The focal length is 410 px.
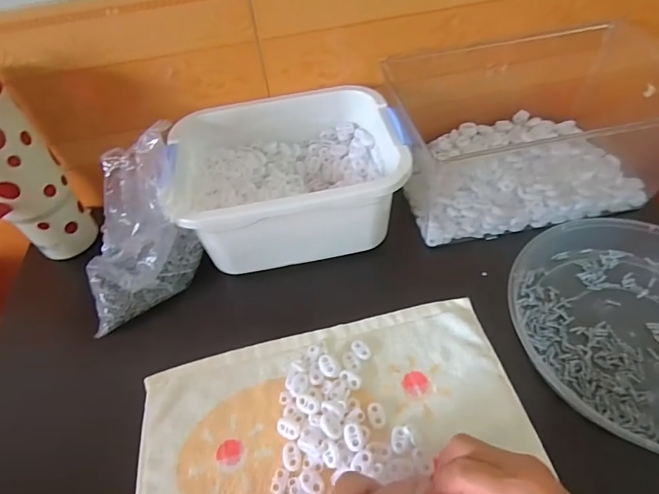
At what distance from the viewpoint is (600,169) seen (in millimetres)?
514

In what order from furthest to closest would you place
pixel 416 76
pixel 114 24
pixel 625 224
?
1. pixel 416 76
2. pixel 625 224
3. pixel 114 24

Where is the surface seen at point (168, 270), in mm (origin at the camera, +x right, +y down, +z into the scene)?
(-183, 27, 464)

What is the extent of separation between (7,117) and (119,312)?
0.224 metres

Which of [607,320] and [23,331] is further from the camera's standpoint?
[23,331]

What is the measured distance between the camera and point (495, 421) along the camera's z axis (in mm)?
358

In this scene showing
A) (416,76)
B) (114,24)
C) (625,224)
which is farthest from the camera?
(416,76)

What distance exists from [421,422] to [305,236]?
0.210m

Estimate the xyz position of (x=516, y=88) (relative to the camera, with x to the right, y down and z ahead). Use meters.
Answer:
(0.284, -0.240, 0.625)

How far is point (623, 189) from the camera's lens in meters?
0.492

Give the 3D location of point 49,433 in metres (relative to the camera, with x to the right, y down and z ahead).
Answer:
(-0.350, 0.233, 0.508)

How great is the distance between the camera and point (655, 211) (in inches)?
38.80

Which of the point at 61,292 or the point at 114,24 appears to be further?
the point at 61,292

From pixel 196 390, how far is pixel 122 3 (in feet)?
1.250

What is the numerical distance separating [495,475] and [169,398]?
0.292 metres

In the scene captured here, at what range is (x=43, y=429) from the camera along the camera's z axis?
501 millimetres

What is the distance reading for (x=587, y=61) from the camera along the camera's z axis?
1.803 feet

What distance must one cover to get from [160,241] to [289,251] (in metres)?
0.134

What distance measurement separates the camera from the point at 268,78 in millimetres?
495

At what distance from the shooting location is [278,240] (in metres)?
0.440

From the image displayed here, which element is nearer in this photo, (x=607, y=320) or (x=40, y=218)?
(x=607, y=320)

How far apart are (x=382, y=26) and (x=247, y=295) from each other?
1.172ft

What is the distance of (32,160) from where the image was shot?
432 mm
